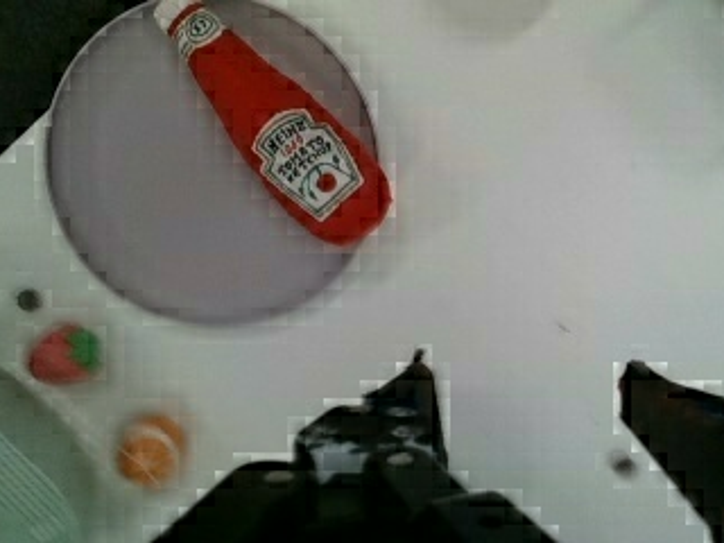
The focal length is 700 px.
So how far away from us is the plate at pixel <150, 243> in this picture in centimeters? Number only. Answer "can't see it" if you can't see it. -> 53.7
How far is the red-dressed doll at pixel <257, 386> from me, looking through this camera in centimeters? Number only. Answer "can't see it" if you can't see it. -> can't see it
